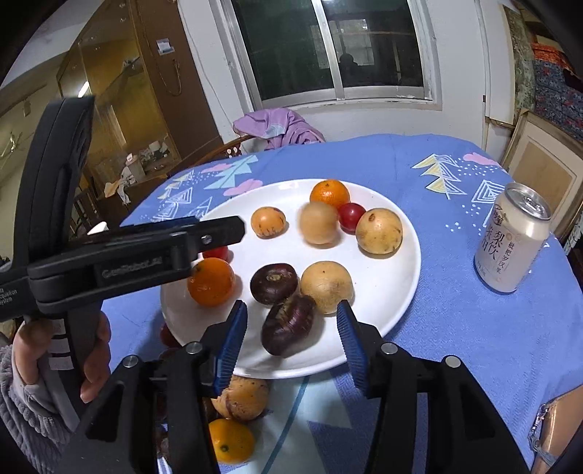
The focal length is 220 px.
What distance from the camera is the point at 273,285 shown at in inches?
7.17

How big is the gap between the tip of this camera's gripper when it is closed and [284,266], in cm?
7.1

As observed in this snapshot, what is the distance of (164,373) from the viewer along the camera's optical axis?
6.2cm

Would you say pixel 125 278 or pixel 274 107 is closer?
pixel 125 278

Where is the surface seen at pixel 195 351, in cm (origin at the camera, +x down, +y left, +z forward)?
(3.8, 3.5, 7.0)

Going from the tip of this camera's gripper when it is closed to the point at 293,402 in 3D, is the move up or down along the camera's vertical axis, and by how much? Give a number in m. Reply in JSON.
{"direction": "down", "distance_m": 0.078}

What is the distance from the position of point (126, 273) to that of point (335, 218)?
0.189 metres

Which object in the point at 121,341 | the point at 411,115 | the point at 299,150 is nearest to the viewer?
the point at 121,341

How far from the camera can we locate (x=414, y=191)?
281 mm

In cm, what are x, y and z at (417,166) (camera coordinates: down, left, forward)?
(-14.4, -21.8, 33.1)

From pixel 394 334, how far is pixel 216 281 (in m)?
0.155

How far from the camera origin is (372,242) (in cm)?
19.3

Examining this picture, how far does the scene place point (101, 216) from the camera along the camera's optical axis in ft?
4.463

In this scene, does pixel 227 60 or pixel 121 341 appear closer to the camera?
pixel 121 341

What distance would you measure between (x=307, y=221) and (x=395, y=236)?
0.088 m

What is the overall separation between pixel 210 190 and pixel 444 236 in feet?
1.396

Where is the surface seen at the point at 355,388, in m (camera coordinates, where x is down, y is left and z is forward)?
(0.102, -0.046, 0.136)

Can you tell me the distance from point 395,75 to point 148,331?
4.932 ft

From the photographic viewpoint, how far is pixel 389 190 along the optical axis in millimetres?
298

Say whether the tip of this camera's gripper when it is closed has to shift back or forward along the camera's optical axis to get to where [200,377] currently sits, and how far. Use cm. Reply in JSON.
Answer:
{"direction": "back", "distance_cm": 6.7}

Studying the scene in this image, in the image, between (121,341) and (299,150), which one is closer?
(121,341)

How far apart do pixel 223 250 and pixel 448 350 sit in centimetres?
23.5

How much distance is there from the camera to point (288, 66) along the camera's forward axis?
105.1cm

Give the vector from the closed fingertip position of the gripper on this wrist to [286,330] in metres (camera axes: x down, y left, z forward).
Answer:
(0.018, 0.005, 0.013)

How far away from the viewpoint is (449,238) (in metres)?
0.211

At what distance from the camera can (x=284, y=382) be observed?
0.498 ft

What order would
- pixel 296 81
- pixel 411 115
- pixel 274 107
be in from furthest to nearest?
pixel 274 107
pixel 296 81
pixel 411 115
